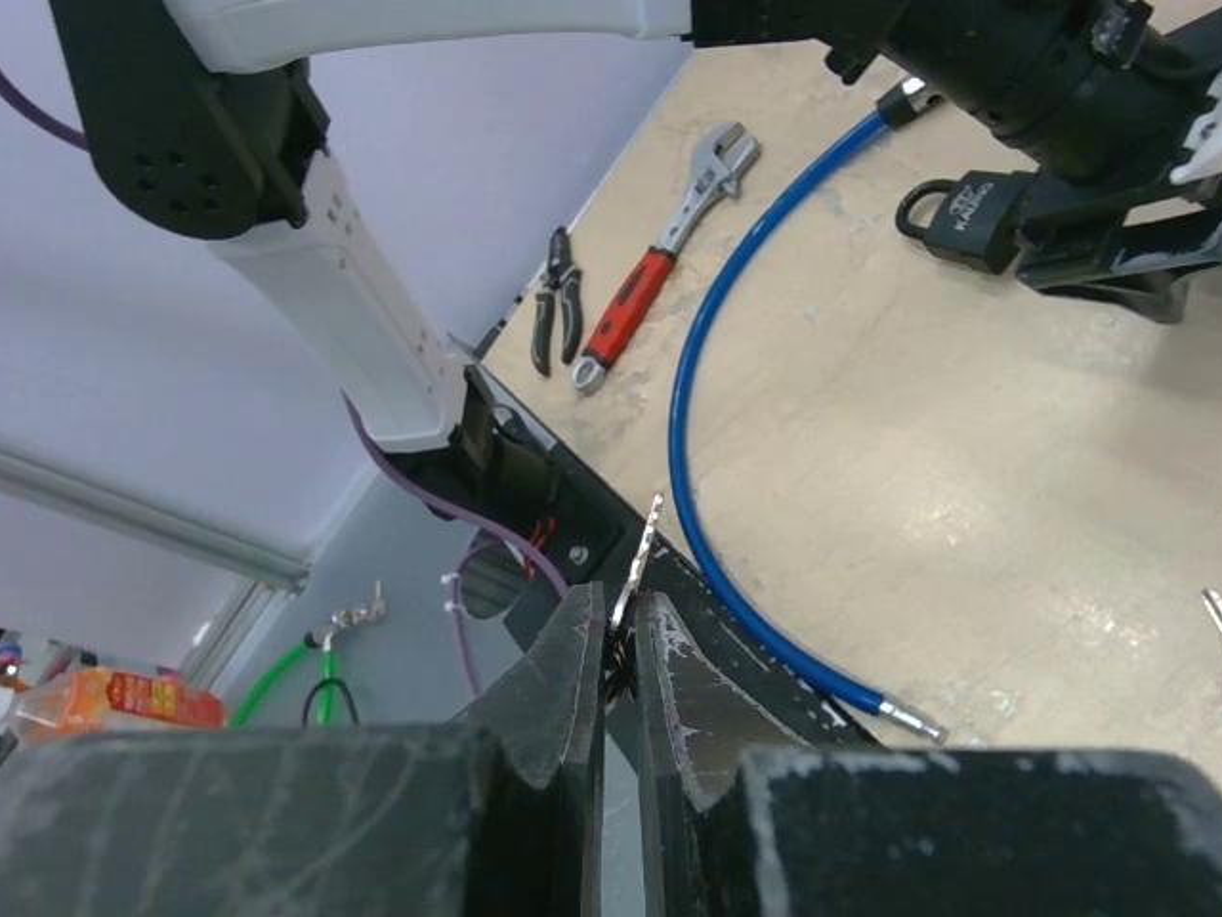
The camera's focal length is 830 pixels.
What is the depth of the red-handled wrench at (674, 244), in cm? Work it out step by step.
Real span: about 25.1 cm
Opposite edges: (594, 388), (742, 125)
Apparent span = sqrt((742 - 594)^2 + (388 - 125)^2) = 302 px
Depth = focal length * real span / apparent span = 830 * 25.1 / 302 = 69.0 cm
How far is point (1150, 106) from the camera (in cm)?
29.2
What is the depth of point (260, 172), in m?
0.335
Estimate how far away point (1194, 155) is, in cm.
28.2
